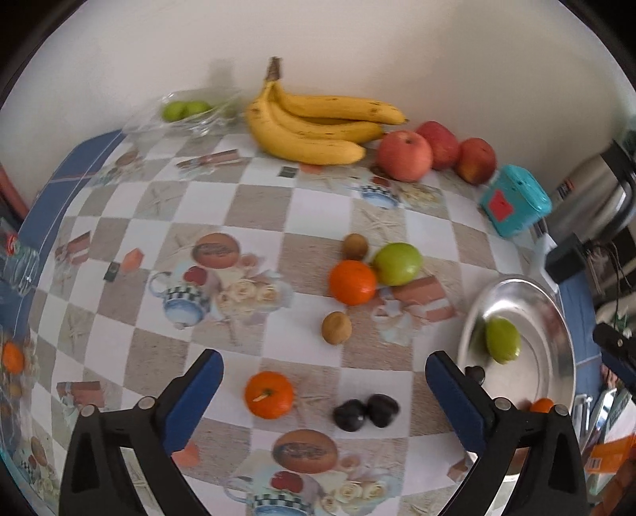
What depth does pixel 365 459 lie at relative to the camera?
0.522 ft

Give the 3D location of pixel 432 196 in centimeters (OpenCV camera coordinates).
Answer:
(14.8, -11.2, 29.1)

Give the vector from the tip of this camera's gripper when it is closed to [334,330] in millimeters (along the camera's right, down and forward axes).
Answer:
(10, 6, 60)

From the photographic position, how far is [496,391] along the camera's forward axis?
0.190 m

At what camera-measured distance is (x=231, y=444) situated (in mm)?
153

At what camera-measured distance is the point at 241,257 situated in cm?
22.4

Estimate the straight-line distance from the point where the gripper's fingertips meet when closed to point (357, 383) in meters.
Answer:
0.082

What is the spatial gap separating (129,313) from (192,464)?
0.154 meters

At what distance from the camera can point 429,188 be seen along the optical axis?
29.8 centimetres

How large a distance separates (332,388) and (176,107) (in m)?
0.481

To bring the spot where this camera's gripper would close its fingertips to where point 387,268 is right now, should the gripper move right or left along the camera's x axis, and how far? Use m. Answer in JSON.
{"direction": "right", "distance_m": 0.056}

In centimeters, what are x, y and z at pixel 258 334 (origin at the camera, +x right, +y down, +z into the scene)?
(-5.4, 4.6, 19.6)

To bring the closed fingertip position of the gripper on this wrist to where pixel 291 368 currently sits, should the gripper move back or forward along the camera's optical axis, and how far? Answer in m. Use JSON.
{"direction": "forward", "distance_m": 0.057}

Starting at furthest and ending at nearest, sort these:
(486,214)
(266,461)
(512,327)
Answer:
(486,214)
(512,327)
(266,461)

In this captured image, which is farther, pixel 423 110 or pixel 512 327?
pixel 423 110

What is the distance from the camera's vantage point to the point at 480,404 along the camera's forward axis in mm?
62

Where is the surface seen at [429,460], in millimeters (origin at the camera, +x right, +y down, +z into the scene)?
(97, 164, 159)

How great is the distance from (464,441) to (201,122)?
14.95 inches

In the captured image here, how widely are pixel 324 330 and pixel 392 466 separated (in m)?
0.138

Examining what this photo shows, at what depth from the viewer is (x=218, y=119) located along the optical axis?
0.843 ft

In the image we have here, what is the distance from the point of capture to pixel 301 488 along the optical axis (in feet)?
0.465

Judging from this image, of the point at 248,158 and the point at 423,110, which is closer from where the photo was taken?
the point at 248,158

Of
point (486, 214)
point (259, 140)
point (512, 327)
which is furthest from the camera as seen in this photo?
point (486, 214)

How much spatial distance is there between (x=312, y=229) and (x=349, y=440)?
0.653 ft

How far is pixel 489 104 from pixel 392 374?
0.449 m

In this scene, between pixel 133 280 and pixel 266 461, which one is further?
pixel 133 280

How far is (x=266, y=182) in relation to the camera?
264mm
